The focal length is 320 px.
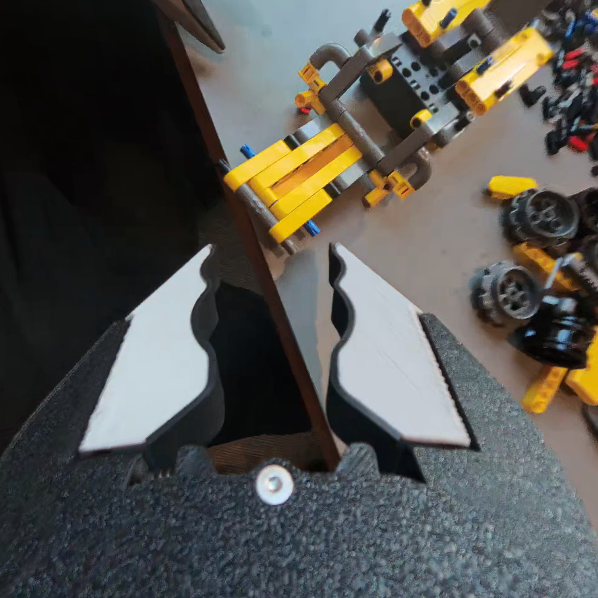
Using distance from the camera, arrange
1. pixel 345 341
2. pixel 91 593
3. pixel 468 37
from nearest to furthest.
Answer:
1. pixel 91 593
2. pixel 345 341
3. pixel 468 37

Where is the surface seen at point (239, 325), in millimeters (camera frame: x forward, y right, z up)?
(277, -53, -21)

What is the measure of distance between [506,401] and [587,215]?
21.6 centimetres

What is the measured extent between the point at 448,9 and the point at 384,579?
241mm

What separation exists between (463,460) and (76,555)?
0.064 meters

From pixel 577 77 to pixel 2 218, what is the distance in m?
0.427

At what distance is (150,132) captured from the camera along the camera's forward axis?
296 millimetres

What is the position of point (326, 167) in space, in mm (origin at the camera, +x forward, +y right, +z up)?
(162, 14, 69)

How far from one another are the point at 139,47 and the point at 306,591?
416 millimetres

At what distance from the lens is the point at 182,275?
10.8cm

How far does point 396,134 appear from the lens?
0.647 ft

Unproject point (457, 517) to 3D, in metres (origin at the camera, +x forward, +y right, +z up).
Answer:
(0.052, 0.023, -0.032)

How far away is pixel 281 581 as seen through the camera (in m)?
0.044

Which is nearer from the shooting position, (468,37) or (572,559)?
(572,559)

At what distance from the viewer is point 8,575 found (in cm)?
4.5

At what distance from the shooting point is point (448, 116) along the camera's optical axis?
164 mm

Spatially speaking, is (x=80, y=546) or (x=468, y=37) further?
(x=468, y=37)

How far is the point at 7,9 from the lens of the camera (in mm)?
230

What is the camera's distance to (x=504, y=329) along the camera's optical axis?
0.207m

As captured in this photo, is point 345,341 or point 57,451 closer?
point 57,451

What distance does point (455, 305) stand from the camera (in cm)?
19.8

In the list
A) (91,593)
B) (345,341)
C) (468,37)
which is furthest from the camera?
(468,37)
